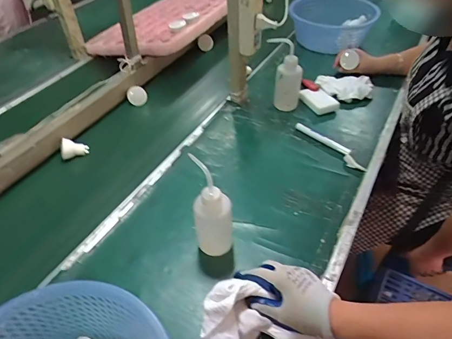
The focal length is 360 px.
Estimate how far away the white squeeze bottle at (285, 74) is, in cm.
87.9
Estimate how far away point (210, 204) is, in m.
0.556
